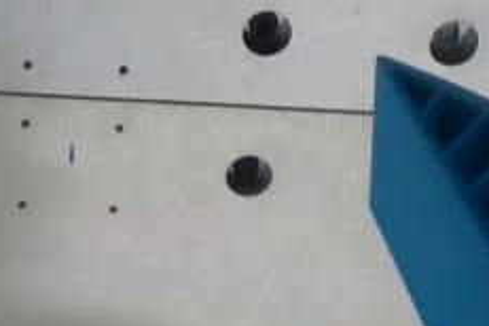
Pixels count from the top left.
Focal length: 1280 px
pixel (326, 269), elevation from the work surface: 0.0 cm
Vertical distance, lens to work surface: 43.8 cm
